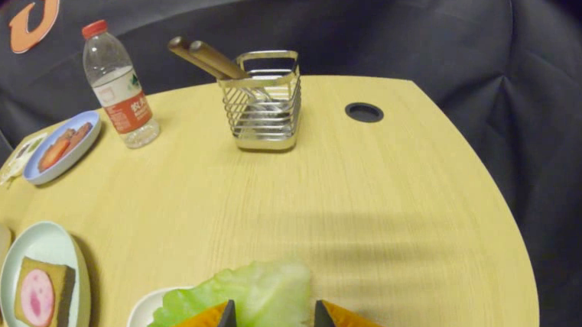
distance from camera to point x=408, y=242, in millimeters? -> 188 millimeters
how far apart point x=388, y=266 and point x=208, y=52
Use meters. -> 0.241 meters
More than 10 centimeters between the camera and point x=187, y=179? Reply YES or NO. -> YES
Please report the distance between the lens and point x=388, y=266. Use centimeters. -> 17.2 centimeters
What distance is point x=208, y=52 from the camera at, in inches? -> 6.5 inches
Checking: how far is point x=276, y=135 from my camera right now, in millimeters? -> 277 millimeters
